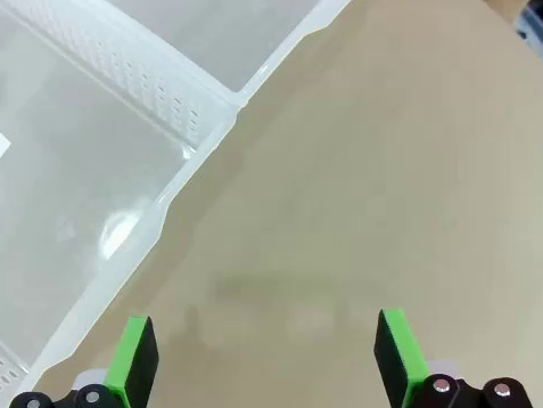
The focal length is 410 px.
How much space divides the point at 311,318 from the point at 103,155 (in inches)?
6.78

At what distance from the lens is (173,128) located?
0.838 ft

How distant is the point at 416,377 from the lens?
9.8 cm

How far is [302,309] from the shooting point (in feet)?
0.864

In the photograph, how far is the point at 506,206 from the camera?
0.305m

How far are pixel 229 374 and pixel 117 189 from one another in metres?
0.138

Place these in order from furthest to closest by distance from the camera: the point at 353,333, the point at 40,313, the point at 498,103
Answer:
the point at 498,103 > the point at 353,333 > the point at 40,313

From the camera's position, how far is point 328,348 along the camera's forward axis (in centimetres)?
26.2

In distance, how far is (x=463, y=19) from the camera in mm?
327

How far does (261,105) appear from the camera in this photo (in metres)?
0.278

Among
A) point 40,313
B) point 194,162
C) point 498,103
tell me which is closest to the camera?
point 194,162

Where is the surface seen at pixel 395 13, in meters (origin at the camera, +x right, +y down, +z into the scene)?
(0.105, -0.160, 0.312)

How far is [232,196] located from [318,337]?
0.356ft

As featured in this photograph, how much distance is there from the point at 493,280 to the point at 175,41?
0.301 m

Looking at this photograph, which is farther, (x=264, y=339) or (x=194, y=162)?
(x=264, y=339)

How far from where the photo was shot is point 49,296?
0.762 ft

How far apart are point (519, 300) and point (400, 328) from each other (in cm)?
24.6

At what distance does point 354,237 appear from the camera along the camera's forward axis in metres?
0.277

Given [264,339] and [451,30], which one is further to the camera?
[451,30]

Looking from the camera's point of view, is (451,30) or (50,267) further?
(451,30)

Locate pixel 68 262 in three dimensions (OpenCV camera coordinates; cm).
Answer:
(-12.8, 3.7, 23.8)

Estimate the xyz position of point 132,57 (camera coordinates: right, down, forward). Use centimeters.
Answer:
(-7.5, -8.0, 20.7)

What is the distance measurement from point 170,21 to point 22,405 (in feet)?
0.870
